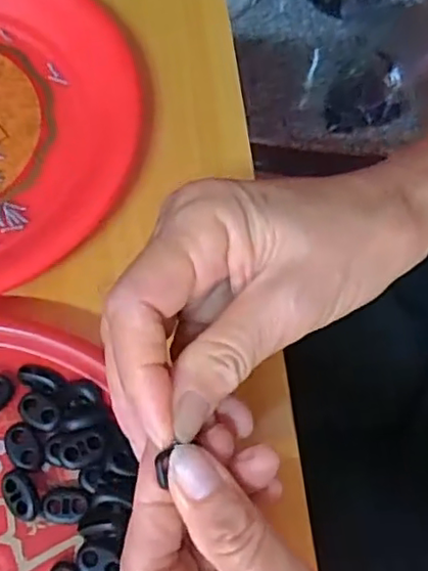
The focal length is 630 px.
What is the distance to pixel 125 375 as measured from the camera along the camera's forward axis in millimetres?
192

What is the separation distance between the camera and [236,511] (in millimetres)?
187

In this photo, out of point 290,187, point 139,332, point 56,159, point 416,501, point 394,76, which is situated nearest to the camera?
point 139,332

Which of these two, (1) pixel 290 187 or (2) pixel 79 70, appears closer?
(1) pixel 290 187

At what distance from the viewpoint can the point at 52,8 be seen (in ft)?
1.191

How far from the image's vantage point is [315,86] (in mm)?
979

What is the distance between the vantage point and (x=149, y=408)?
18.9cm

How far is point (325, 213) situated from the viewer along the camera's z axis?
21.2cm

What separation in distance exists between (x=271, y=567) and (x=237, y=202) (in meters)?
0.110

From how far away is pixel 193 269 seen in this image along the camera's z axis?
20.3cm

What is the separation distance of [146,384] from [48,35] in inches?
10.11

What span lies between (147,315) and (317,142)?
0.770m

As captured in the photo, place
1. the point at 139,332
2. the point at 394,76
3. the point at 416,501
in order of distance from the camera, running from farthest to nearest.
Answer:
the point at 394,76 > the point at 416,501 > the point at 139,332

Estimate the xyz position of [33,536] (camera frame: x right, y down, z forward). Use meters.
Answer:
(-0.077, 0.107, 0.257)

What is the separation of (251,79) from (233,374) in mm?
819

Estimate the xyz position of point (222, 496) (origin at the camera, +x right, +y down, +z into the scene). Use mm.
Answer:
(2, 64, 190)

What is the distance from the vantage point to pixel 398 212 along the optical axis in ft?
0.734

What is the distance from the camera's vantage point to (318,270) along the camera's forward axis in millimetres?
209

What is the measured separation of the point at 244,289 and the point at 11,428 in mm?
129

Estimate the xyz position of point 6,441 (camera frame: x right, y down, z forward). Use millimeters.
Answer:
(-91, 68, 265)
